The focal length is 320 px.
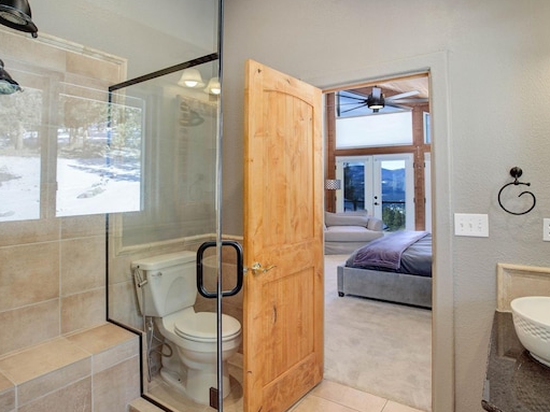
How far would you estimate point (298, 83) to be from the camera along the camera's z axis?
6.83ft

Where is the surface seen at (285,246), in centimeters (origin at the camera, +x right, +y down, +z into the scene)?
(7, 25, 196)

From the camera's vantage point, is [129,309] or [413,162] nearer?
[129,309]

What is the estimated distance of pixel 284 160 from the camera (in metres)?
1.97

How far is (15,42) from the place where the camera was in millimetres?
1833

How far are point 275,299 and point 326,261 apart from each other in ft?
14.9

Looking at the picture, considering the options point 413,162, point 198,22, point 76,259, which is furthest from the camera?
point 413,162

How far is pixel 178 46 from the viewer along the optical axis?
2623mm

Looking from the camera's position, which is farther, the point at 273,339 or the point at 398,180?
the point at 398,180

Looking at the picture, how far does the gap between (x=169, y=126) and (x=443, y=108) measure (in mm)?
1805

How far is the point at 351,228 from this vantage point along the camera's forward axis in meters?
7.14

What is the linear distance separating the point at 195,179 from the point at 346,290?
266 cm

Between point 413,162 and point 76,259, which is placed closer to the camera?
point 76,259

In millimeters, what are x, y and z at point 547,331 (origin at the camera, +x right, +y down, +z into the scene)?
(838, 387, 950)

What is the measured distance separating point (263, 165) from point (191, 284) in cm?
108

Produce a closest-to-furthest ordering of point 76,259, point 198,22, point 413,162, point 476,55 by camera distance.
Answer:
point 476,55
point 76,259
point 198,22
point 413,162

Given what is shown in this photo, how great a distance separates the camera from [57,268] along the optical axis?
1989mm

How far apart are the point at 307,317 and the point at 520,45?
1.96 m

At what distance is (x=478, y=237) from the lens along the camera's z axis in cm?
173

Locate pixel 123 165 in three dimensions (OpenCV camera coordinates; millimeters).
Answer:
(-1019, -274, 2245)

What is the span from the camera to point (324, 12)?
88.6 inches

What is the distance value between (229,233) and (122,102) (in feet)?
3.89

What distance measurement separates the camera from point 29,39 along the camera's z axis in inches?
74.2
